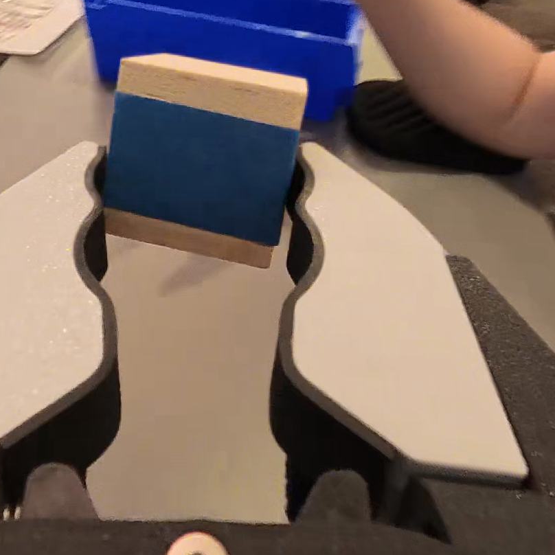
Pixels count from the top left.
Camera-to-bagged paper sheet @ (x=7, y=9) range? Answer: 632 millimetres, roughly.
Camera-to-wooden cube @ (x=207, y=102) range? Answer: 106 millimetres, roughly.
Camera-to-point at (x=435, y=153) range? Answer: 556 millimetres, roughly.
